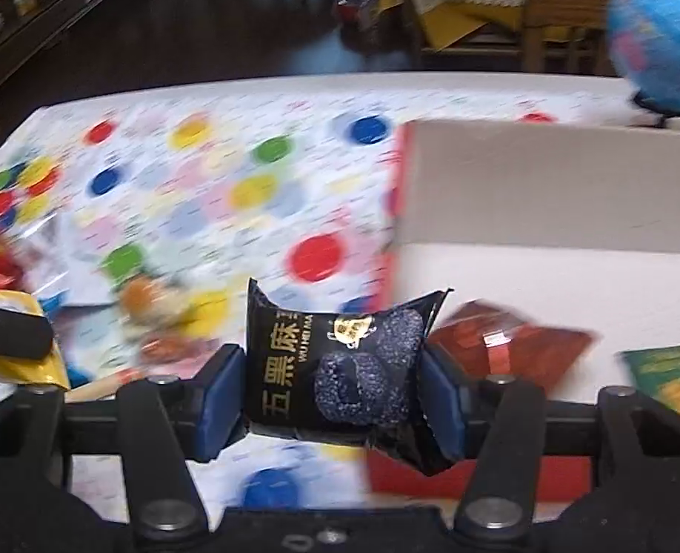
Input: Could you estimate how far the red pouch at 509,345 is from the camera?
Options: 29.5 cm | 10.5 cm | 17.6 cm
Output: 29.5 cm
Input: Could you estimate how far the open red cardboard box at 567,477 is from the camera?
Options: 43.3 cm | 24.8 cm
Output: 24.8 cm
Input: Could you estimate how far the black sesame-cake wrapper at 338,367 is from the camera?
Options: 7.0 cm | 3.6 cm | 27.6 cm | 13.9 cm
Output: 13.9 cm
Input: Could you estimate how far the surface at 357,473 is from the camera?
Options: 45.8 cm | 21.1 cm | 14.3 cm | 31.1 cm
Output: 31.1 cm
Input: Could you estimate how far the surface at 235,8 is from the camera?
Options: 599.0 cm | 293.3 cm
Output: 293.3 cm
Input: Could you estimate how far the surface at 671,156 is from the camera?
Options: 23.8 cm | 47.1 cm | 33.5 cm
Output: 33.5 cm
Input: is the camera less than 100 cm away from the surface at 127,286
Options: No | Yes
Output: Yes
